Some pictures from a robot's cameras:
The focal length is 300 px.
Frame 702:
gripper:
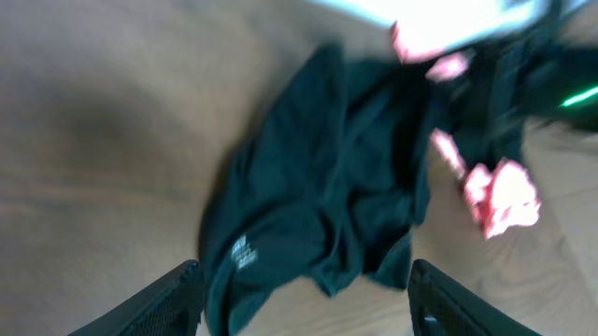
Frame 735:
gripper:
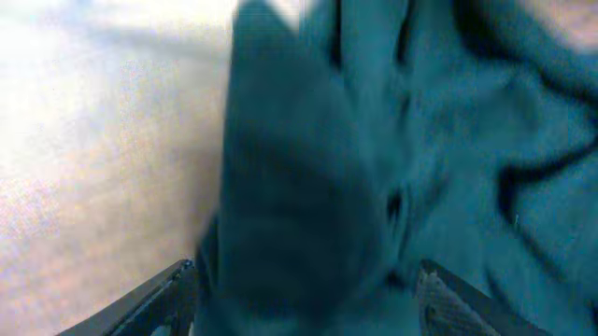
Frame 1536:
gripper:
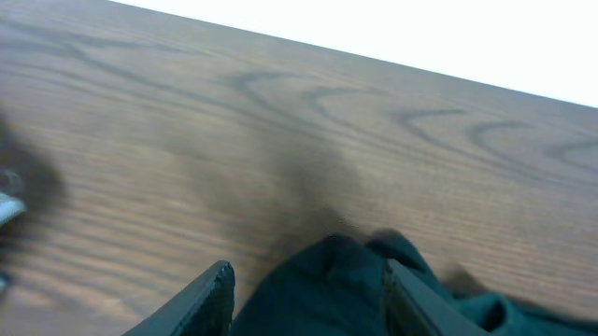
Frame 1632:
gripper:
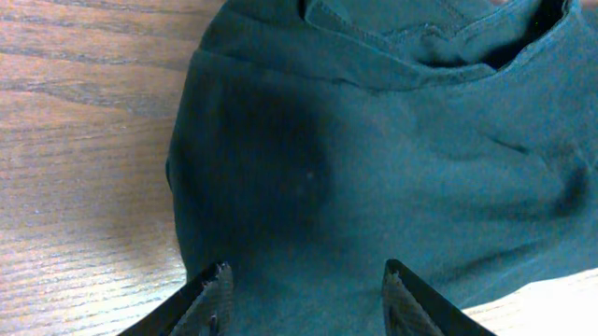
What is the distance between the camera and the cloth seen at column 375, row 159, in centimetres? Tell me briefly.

Maybe 16.1cm.

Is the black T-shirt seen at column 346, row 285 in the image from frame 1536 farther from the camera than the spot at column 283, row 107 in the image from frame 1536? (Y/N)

N

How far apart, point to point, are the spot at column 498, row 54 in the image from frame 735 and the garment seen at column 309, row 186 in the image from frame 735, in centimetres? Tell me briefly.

They're about 16.3cm apart.

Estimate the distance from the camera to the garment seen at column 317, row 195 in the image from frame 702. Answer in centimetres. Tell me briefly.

Depth: 37.0cm.

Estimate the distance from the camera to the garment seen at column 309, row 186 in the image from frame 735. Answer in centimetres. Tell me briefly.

The depth is 18.6cm.

